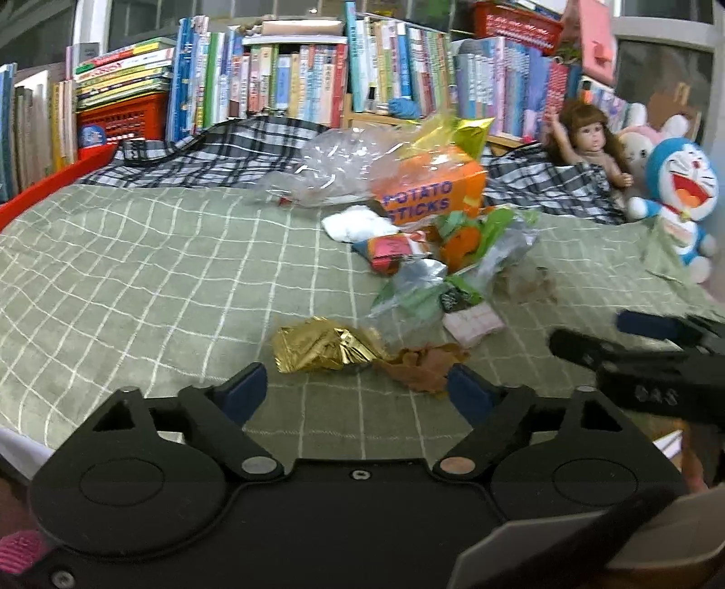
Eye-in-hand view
Width across the yellow wrapper at pixel (316,344), please.
[1] 2.8 centimetres
[2] 6.8 centimetres
[3] 4.4 centimetres
[4] 1.8 centimetres
=> 1
In the real world, how long is the yellow wrapper at pixel (316,344)?
[1] 6.0 centimetres
[2] 11.0 centimetres
=> 1
Need the closer of the doll at pixel (582,136) and the orange box at pixel (434,182) to the camera.
[1] the orange box
[2] the doll
=> 1
Which is at less depth: the yellow wrapper at pixel (316,344) or the red crate at pixel (494,19)?
[1] the yellow wrapper
[2] the red crate
=> 1
